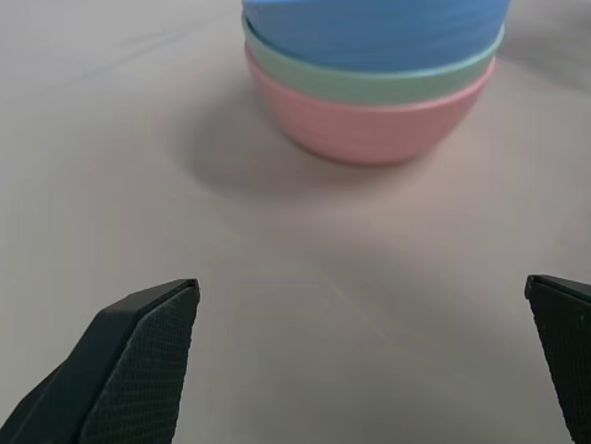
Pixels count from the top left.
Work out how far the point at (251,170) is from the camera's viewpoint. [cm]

25.8

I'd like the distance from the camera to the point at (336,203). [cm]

23.8

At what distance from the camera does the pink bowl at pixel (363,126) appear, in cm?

23.1

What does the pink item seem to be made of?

It seems to be made of plastic.

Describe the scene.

A stack of three bowls, with blue on top, pale green in the middle and pink at the bottom, sits on a plain, light greyish surface. The stack is near the top of the view, and the blue bowl is partly cut off. Two black gripper fingers reach in from the lower left and right.

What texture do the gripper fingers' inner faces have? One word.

Ridged

